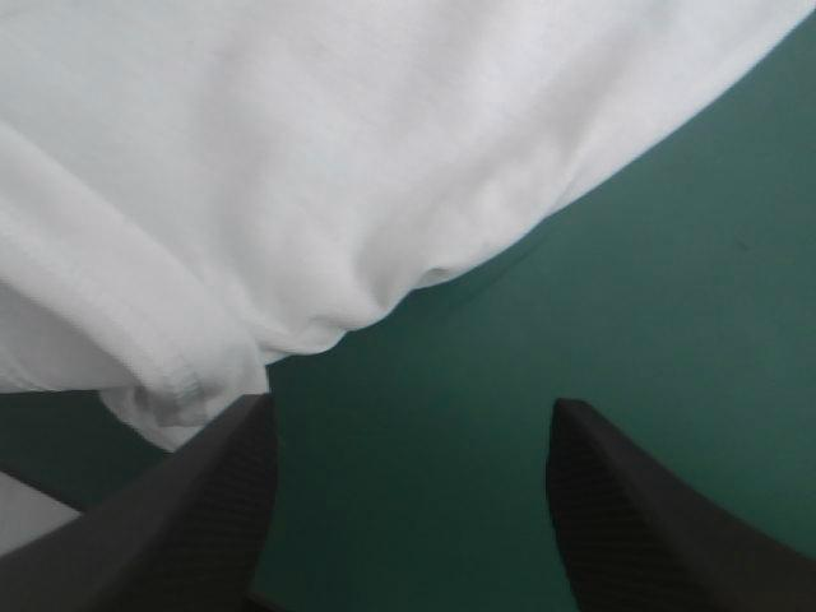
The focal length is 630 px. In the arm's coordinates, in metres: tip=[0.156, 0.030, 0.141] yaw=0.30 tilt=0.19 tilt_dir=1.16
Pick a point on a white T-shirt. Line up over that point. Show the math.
White T-shirt: pixel (236, 177)
Spot straight below the gripper: (383, 338)
Error right in the picture ≈ -0.039 m
Error up in the picture ≈ 0.047 m
Picture right, in the arm's axes = (cos(yaw), sin(yaw)) = (cos(0.30), sin(0.30)) = (0.955, 0.296)
Picture up, in the arm's axes = (-sin(yaw), cos(yaw)) = (-0.296, 0.955)
Move = error right × picture right + error up × picture up = -0.039 × (0.955, 0.296) + 0.047 × (-0.296, 0.955) = (-0.051, 0.033) m
Goal = tip + move = (0.156, 0.030) + (-0.051, 0.033) = (0.105, 0.063) m
Distance to move = √((-0.051)² + 0.033²) = 0.061 m
Lined up already (within 0.02 m)? 0.061 ≥ 0.02, so no
